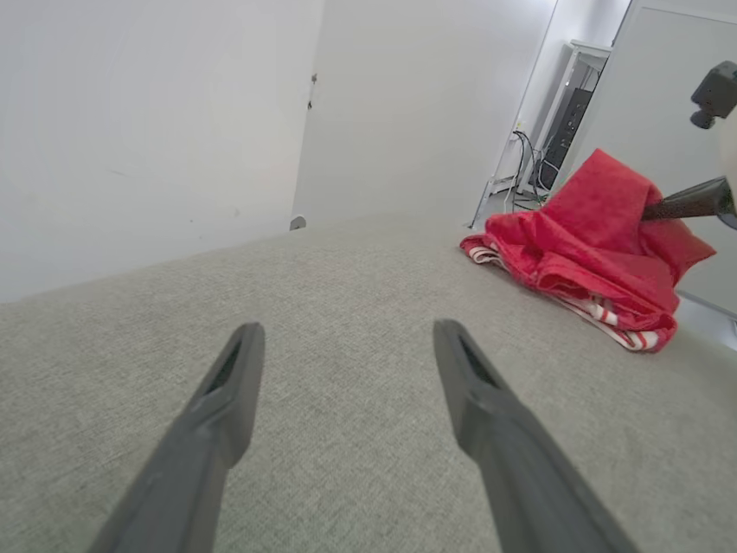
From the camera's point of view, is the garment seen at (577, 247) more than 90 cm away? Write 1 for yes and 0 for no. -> 0
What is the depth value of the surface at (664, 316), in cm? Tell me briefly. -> 32.3 cm or so.
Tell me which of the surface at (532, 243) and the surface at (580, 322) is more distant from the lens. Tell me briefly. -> The surface at (532, 243), it's more distant.
